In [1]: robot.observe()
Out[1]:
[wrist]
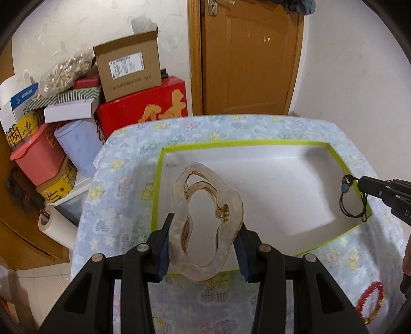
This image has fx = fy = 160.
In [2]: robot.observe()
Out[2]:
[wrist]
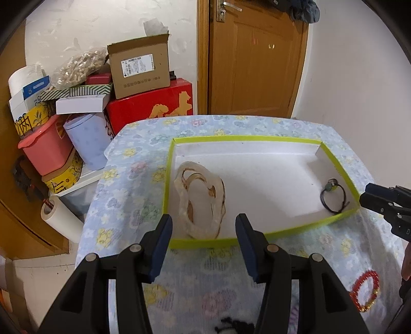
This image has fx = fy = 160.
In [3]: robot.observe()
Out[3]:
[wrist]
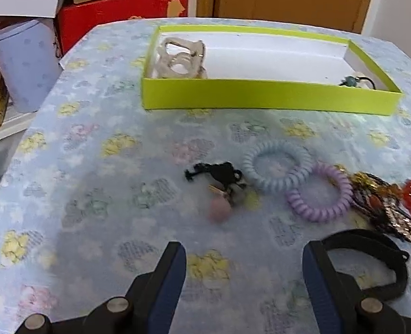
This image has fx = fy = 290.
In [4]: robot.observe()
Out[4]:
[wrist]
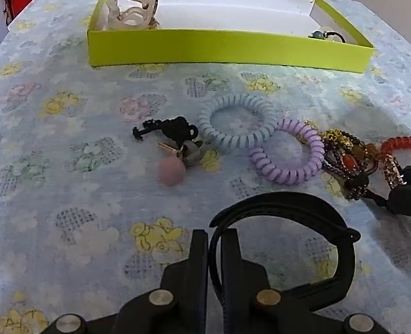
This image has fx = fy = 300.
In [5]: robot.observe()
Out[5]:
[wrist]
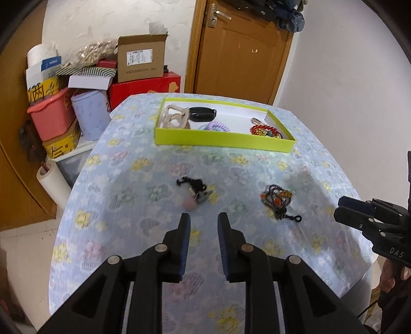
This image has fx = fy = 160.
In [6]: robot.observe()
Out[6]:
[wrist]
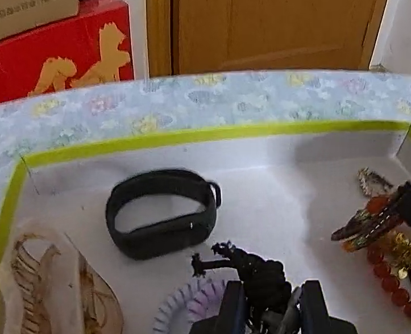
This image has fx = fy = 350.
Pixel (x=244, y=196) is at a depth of nine inches.
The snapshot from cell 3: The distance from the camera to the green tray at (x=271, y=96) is eleven inches.
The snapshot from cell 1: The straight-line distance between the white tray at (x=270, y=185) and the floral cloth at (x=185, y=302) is seven inches.
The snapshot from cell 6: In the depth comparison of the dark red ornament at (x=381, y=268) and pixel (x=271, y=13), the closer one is the dark red ornament at (x=381, y=268).
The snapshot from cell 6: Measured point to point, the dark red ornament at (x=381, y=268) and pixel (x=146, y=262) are five inches apart.
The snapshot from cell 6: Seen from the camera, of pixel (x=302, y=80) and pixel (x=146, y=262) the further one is pixel (x=302, y=80).
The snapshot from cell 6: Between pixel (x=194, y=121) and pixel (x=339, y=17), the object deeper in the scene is pixel (x=339, y=17).
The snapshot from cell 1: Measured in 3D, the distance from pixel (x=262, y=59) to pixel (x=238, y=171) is thirty-eight inches.
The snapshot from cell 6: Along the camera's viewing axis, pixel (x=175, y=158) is nine inches out.
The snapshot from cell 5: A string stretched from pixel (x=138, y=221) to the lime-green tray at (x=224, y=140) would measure seven inches.
